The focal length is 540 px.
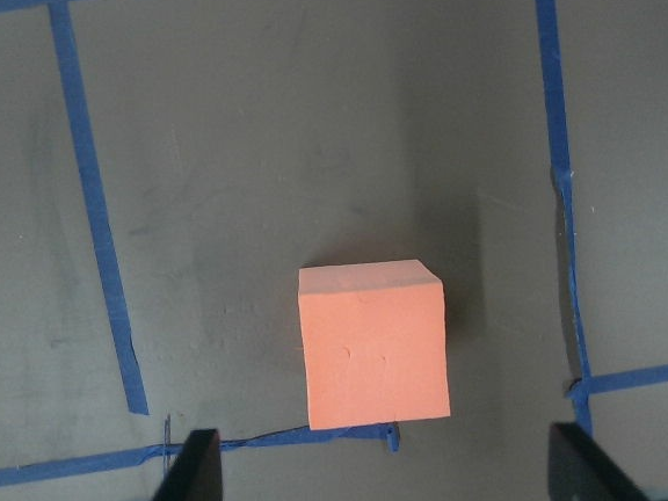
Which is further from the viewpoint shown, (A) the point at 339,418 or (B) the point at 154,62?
(B) the point at 154,62

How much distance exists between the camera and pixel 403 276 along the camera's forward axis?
0.242m

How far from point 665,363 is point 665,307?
32mm

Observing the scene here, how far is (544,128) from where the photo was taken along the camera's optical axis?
27.1 cm

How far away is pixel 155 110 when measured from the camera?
0.264m

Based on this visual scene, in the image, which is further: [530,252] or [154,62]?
[530,252]

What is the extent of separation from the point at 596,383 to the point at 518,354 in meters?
0.048

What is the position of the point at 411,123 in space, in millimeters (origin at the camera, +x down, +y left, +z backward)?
(-64, -39, -269)

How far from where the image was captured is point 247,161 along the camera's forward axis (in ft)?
0.884

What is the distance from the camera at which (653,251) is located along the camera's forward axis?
0.284 metres

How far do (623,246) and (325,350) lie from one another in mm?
173

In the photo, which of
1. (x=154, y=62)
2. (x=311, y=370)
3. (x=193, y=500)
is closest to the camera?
(x=193, y=500)

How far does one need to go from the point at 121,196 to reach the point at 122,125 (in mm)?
35

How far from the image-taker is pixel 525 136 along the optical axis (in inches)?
10.70

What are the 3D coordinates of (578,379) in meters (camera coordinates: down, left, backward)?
(0.071, -0.133, -0.293)

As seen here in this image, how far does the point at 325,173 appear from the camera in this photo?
27.2cm

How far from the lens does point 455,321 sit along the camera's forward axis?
286mm

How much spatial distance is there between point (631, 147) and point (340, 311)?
178mm

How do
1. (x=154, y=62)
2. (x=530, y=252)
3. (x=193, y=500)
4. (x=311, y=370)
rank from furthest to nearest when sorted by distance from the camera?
(x=530, y=252) → (x=154, y=62) → (x=311, y=370) → (x=193, y=500)

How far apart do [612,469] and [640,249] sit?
200 mm

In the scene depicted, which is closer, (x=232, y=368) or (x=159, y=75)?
(x=159, y=75)

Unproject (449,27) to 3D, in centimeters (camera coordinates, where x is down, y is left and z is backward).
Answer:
(-11.0, -5.7, -26.2)

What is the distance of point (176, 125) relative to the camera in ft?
0.871
